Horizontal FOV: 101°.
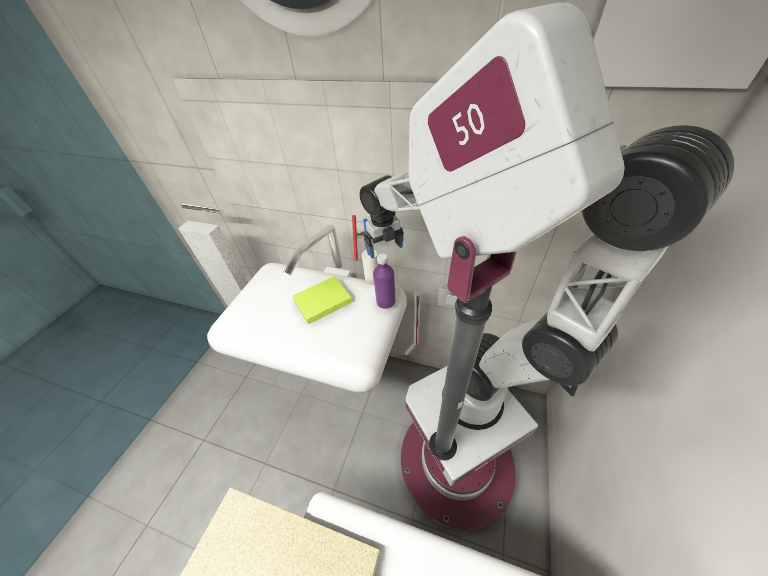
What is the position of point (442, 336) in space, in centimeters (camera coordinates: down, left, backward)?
(26.7, -32.2, -173.5)

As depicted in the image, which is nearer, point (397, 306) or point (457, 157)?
point (457, 157)

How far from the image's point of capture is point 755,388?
58.5cm

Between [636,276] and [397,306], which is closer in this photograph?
[636,276]

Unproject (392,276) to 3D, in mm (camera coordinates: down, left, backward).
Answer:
(-38, -28, -1048)

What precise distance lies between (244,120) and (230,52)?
0.671 ft

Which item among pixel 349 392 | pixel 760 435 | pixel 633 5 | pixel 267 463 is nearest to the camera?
pixel 760 435

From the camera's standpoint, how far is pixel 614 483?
977 millimetres

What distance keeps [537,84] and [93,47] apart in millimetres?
1657

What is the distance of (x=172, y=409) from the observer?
6.241 ft

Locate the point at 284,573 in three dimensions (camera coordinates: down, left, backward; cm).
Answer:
(61.2, 21.3, -67.7)

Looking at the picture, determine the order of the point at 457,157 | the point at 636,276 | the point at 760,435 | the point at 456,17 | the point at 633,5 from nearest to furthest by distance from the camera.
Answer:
the point at 457,157 < the point at 636,276 < the point at 760,435 < the point at 633,5 < the point at 456,17

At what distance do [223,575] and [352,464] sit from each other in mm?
1014

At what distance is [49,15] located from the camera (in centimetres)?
112.2

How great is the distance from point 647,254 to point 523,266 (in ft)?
2.785

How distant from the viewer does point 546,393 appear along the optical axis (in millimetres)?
1809

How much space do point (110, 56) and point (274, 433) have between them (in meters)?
1.817

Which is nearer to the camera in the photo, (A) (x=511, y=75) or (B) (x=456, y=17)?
(A) (x=511, y=75)

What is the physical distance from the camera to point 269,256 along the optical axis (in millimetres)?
1696

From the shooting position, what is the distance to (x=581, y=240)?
109.5 centimetres

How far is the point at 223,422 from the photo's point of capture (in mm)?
1828

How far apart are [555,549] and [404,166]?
1.650m

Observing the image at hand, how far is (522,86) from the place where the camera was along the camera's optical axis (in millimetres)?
262
